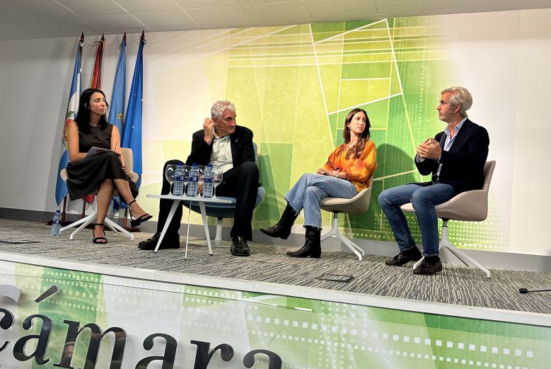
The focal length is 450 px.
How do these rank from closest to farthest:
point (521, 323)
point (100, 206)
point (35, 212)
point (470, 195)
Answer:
point (521, 323) → point (470, 195) → point (100, 206) → point (35, 212)

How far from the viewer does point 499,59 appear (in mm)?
4155

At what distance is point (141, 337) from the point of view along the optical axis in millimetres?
1993

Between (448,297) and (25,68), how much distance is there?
5.97m

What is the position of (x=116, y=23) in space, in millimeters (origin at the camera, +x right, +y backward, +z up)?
(-1813, -5197, 1840)

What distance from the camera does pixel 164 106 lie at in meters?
5.23

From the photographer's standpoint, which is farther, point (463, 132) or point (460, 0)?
point (460, 0)

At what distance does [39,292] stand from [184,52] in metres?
3.63

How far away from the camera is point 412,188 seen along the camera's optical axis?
128 inches

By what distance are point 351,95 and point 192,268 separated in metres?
2.81

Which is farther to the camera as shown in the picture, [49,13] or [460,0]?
[49,13]

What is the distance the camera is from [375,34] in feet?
14.9

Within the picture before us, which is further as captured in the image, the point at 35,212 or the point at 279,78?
the point at 35,212

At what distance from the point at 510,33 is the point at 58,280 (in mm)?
4186

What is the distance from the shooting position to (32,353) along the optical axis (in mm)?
2085

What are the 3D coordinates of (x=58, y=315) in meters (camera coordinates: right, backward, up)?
(-1.00, -2.12, -0.60)

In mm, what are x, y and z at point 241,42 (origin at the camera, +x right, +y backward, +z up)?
(-374, -5013, 1565)

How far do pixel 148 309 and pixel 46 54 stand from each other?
197 inches

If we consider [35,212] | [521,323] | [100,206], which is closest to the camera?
[521,323]

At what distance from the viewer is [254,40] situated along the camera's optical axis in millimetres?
4970

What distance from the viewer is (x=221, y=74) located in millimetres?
5043

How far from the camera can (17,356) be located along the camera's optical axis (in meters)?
2.10

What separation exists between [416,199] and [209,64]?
3.08 meters
